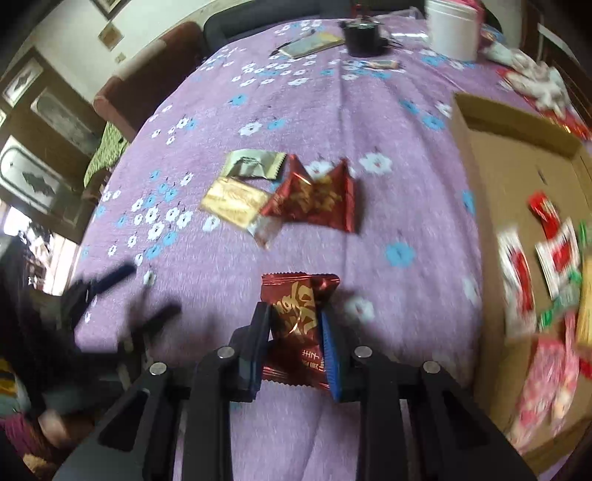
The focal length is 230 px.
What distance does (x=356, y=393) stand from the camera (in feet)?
0.211

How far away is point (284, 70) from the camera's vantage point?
272mm

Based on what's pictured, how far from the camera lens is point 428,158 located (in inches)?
5.84

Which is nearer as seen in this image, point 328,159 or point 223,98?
point 328,159

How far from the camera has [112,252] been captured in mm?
237

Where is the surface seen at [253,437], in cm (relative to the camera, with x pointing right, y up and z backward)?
(-2.9, -13.4, -11.9)

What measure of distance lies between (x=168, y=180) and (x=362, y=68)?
0.292m

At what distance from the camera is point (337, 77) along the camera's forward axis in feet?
0.720

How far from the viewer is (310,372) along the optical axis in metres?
0.098

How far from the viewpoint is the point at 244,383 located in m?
0.066

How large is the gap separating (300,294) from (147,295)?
17.4cm

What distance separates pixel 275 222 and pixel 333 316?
95mm

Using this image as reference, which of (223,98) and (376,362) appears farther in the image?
(223,98)

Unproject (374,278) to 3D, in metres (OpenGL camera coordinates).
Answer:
(0.051, -0.019, -0.139)

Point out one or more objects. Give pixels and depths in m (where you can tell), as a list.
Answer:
- pale green packet (255, 163): 0.184 m
- cardboard box (518, 167)
- dark red snack packet (296, 307): 0.108 m
- purple flowered tablecloth (389, 122): 0.173 m
- gold packet (233, 202): 0.182 m
- small clear wrapper (265, 228)

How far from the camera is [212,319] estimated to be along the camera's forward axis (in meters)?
0.162

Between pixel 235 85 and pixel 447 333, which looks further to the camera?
pixel 235 85

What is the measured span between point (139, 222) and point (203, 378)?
252 mm
